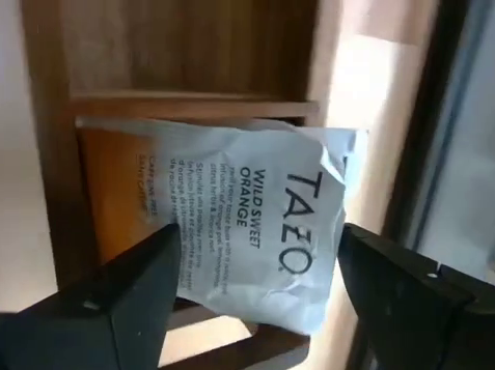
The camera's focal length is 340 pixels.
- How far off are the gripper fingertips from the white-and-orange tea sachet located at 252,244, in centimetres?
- 1 centimetre
